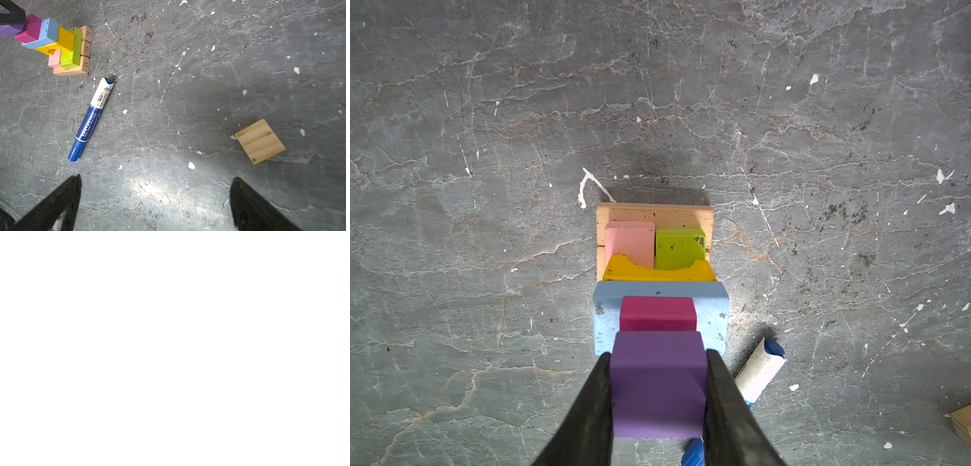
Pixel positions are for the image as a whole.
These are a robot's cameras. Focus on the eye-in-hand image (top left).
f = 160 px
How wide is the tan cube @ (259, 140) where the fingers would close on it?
Roughly 3.1 cm
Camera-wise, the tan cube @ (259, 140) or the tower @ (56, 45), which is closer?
The tan cube
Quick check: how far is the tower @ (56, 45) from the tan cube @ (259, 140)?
Roughly 28.4 cm
